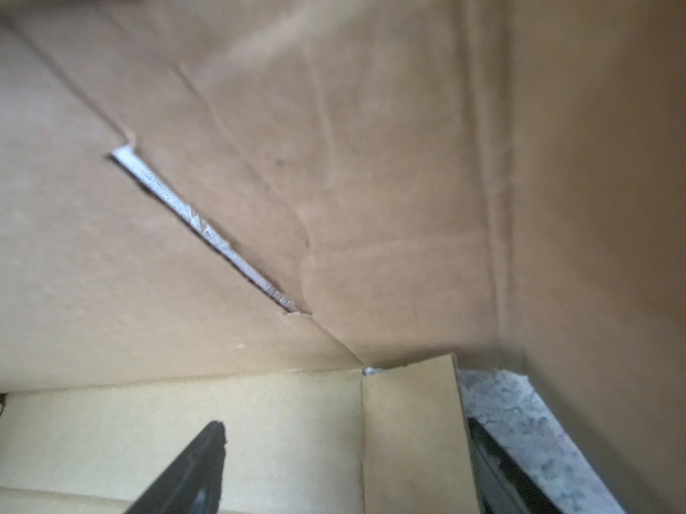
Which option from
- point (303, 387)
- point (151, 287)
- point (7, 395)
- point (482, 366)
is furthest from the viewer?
point (7, 395)

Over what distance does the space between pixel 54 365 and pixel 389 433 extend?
0.169 metres

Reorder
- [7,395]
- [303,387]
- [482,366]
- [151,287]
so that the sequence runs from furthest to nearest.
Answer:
[7,395], [303,387], [482,366], [151,287]

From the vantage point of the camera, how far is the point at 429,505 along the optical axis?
0.307ft

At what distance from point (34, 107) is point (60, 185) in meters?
0.016

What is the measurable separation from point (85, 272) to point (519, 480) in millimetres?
118

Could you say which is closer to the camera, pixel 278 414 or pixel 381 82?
pixel 381 82

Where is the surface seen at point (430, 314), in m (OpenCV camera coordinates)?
(0.024, 0.015, 0.089)

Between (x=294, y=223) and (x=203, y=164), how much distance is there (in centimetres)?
1.9

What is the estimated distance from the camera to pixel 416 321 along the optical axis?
0.093 meters

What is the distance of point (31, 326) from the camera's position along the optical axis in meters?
0.117

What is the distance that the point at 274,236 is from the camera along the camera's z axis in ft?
0.224

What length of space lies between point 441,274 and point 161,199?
61mm

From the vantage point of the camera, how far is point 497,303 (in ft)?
0.266

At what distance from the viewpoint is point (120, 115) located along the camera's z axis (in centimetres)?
4.7

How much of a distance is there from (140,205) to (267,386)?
10.4 centimetres

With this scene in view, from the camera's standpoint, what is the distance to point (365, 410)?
12.3 cm

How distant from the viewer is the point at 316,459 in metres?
0.124

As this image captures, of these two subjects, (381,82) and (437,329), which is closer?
(381,82)

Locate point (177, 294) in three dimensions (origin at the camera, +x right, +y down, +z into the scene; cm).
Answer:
(-4.8, 1.0, 9.1)

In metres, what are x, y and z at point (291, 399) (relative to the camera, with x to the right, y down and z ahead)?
(-0.023, 0.057, 0.137)

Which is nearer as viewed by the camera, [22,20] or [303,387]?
[22,20]

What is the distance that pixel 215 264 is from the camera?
0.079 meters
